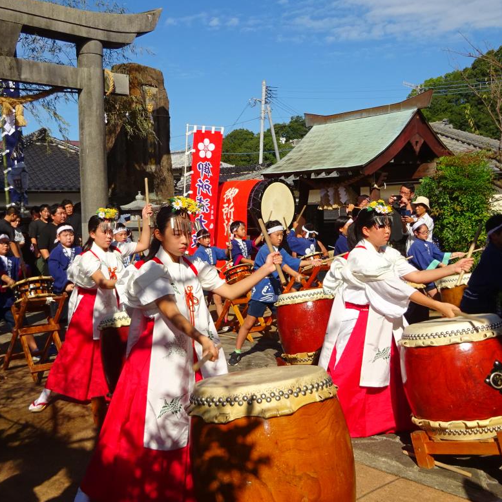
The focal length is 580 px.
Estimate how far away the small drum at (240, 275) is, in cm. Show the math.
Edge pixels: (224, 278), (252, 266)
Real size ≈ 40.4 cm
Size in pixels = √((252 − 224)² + (278 − 266)²) = 30 px
Depth = focal length × real size ÷ size in pixels = 580 × 40.4 ÷ 30 = 781.1 cm
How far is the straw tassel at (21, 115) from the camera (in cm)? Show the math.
Edge pixels: (17, 104), (21, 127)
Real size ≈ 37.6 cm
Size in pixels = √((21 − 17)² + (127 − 104)²) = 23 px
Depth = focal length × real size ÷ size in pixels = 580 × 37.6 ÷ 23 = 948.2 cm
